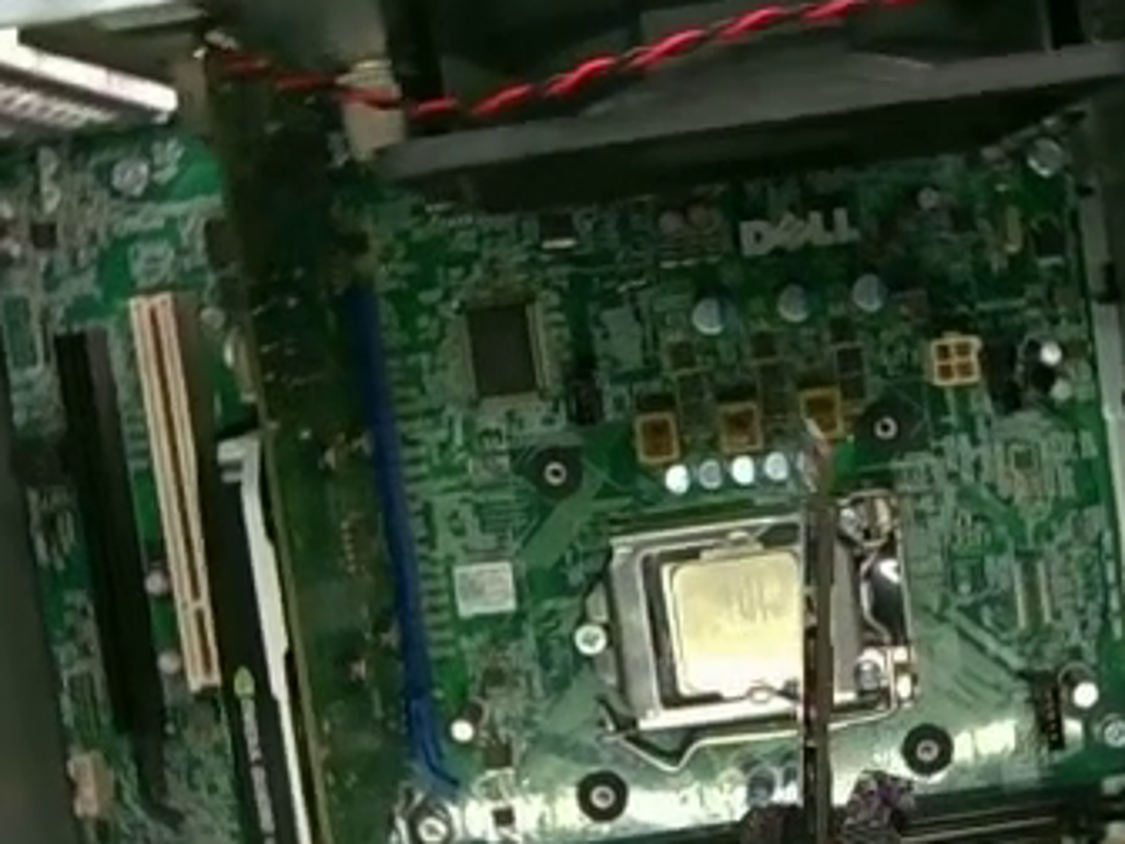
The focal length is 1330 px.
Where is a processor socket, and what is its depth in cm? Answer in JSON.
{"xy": [708, 594], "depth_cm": 29.6}
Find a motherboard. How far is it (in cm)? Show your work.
Location: (430, 534)
Endpoints: (46, 619), (1109, 486)
Apparent size = √((1109 − 46)² + (619 − 486)²) = 1071 px
Actual size ≈ 24.3 cm
Distance = focal length × actual size / apparent size = 1330 × 24.3 / 1071 = 30.2 cm
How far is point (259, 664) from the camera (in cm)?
22.9
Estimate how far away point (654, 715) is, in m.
0.297
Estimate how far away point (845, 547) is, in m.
0.299
